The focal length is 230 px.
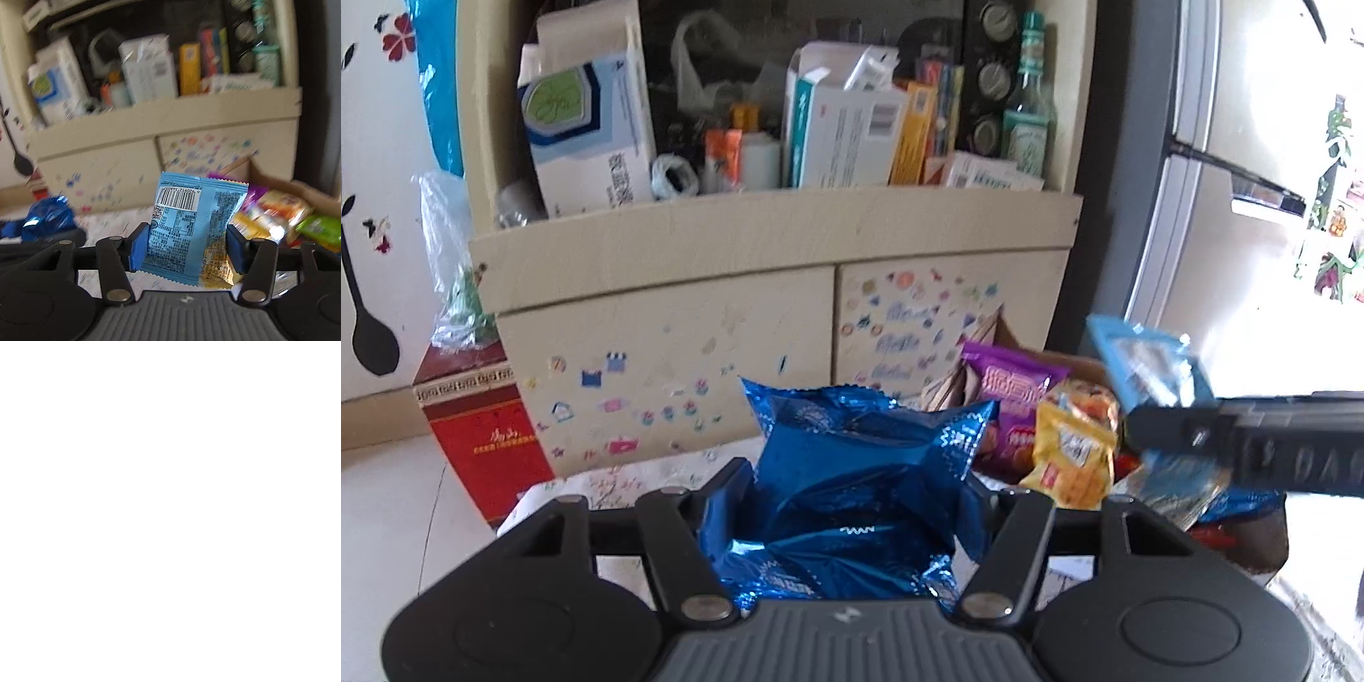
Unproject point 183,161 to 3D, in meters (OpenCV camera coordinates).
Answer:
(0.024, -0.016, 0.422)

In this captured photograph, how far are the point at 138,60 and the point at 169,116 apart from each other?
10.8 centimetres

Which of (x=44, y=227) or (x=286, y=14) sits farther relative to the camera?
(x=286, y=14)

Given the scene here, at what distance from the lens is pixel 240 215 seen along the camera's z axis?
0.896 feet

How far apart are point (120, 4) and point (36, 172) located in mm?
602

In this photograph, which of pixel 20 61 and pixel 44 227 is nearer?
pixel 44 227

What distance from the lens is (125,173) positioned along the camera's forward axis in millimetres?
435

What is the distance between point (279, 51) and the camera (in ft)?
1.15

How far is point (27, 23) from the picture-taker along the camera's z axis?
13.62 inches

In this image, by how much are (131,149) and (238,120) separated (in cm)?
19.7

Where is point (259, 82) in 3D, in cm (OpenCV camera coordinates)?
(15.3, -15.4, 35.6)

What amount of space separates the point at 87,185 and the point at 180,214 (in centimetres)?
35.9

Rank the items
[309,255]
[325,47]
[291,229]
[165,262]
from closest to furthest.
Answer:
[309,255], [165,262], [291,229], [325,47]

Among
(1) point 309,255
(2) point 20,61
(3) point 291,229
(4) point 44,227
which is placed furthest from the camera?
(2) point 20,61

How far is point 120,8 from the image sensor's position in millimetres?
355

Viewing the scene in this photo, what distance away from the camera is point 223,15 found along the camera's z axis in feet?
1.16

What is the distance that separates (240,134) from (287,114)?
0.317ft

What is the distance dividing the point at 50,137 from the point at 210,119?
0.30 m

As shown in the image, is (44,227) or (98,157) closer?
(44,227)

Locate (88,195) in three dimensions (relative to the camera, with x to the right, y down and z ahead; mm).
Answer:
(-174, 51, 465)

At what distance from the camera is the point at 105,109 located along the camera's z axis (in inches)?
15.66

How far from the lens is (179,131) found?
0.39 metres

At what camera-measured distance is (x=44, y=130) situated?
38.9 centimetres
